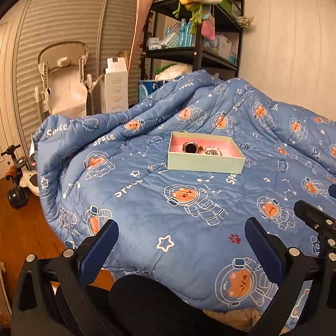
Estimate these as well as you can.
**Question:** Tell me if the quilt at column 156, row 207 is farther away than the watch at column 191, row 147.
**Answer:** no

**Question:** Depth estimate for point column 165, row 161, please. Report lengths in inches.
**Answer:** approx. 17.0 in

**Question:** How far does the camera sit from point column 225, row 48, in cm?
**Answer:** approx. 97.7 cm

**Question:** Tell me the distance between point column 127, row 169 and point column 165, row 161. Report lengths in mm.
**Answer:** approx. 109 mm

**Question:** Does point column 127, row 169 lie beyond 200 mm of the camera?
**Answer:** yes

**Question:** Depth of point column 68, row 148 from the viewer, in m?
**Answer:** approx. 0.367 m

